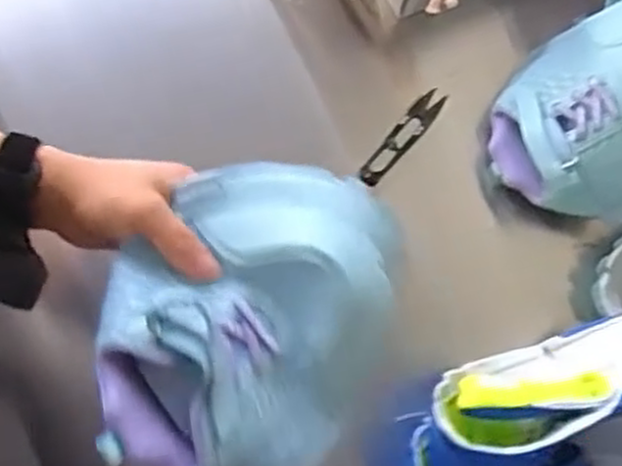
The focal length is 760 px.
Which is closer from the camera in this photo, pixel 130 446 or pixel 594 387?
pixel 130 446

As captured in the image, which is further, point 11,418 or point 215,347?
point 11,418

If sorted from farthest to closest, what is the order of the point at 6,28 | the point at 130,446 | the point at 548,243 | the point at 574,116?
the point at 6,28, the point at 548,243, the point at 574,116, the point at 130,446

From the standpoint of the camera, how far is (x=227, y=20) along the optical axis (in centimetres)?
167.7

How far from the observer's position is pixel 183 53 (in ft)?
5.73

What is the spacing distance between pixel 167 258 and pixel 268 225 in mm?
62

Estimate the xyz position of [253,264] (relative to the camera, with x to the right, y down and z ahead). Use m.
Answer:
(-0.033, 0.018, 0.435)

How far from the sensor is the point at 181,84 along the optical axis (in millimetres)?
1803

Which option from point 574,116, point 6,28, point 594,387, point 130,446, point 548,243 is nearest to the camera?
point 130,446

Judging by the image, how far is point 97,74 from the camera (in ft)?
5.86

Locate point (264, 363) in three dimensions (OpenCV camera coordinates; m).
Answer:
(-0.027, 0.074, 0.436)

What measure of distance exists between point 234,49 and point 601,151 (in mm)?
1281

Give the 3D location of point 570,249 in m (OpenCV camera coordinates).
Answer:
(0.218, 0.013, 0.660)

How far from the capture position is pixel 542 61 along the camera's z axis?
2.041 ft

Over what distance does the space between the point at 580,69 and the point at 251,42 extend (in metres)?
1.23

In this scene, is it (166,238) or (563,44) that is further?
(563,44)

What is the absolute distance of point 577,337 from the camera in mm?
595

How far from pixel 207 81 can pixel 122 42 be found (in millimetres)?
218

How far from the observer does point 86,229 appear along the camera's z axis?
0.44 meters

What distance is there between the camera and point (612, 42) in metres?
0.58

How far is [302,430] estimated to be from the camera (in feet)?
1.50

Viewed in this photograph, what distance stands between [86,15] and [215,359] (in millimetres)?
1461

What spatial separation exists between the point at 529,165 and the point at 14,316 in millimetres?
480
